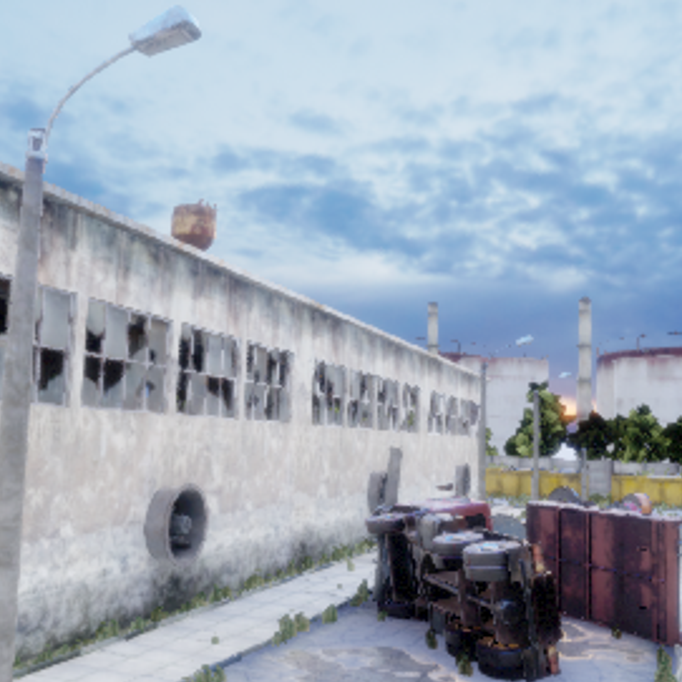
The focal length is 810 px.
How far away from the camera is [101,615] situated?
19111mm

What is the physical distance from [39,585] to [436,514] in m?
10.1

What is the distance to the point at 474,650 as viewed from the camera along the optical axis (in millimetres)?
18573

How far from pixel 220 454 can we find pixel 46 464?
7.77 meters

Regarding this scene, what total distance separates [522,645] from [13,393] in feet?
40.2

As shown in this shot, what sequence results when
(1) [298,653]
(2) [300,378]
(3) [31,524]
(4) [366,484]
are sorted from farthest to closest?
(4) [366,484] → (2) [300,378] → (1) [298,653] → (3) [31,524]

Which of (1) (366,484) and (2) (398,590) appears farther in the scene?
(1) (366,484)

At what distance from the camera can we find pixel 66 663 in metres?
16.7

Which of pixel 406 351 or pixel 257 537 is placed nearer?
pixel 257 537

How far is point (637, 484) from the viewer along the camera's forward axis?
72.4 metres

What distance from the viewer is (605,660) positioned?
1921 centimetres

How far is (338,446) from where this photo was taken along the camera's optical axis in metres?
34.1

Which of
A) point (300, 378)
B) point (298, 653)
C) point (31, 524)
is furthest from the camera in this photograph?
point (300, 378)

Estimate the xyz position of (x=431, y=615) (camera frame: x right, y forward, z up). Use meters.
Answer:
(2.33, 21.23, -7.21)

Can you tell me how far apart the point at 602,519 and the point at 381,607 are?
671 cm

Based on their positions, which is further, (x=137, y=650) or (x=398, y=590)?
(x=398, y=590)

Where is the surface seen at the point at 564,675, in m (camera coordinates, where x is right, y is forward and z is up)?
(4.83, 17.77, -7.30)

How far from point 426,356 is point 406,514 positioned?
960 inches

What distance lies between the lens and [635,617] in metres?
21.8

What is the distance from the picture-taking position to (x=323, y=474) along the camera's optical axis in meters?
32.4

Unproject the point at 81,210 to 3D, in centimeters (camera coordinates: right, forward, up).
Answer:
(-599, 1824, 299)

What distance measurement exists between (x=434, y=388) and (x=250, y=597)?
87.7 feet

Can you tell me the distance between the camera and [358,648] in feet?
63.0
